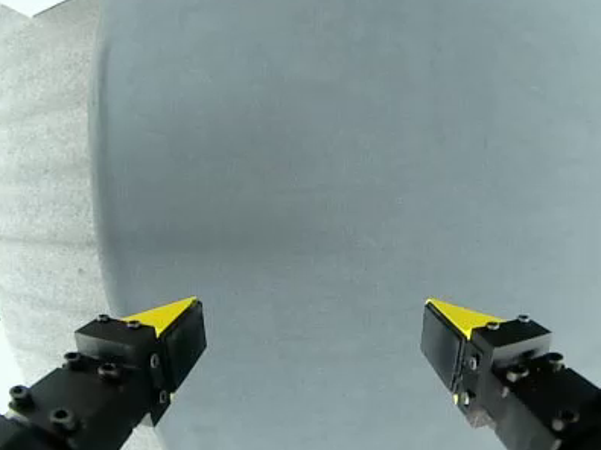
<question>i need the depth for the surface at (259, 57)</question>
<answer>25.8 cm.</answer>
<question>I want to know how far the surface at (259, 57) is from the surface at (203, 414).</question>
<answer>37.9 cm.</answer>
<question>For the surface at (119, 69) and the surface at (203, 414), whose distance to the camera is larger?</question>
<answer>The surface at (203, 414).</answer>
